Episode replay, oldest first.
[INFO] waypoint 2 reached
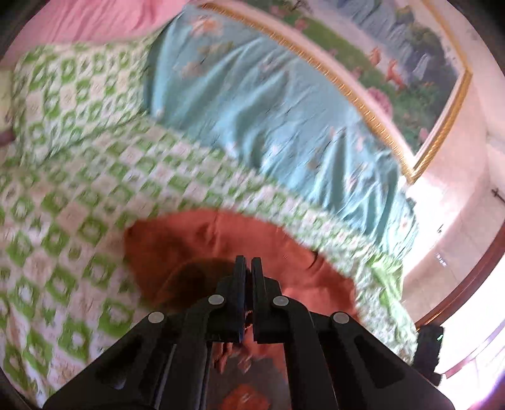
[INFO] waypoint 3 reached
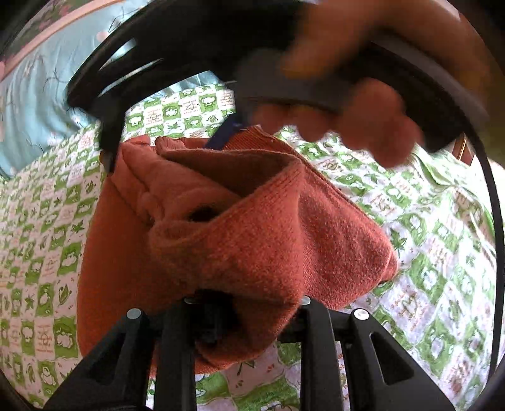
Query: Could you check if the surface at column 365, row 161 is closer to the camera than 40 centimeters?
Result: Yes
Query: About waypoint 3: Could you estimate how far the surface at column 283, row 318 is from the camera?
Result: Approximately 6.8 centimeters
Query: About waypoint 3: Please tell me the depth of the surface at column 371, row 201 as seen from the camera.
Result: Approximately 19.6 centimeters
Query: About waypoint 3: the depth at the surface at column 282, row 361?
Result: Approximately 10.1 centimeters
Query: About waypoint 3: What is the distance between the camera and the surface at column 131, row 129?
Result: Approximately 30.1 centimeters
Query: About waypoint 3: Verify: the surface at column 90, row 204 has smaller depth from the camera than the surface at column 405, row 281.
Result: No
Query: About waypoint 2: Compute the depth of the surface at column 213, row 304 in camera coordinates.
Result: Approximately 7.4 centimeters
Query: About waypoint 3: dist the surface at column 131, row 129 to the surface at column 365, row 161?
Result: Approximately 41.5 centimeters
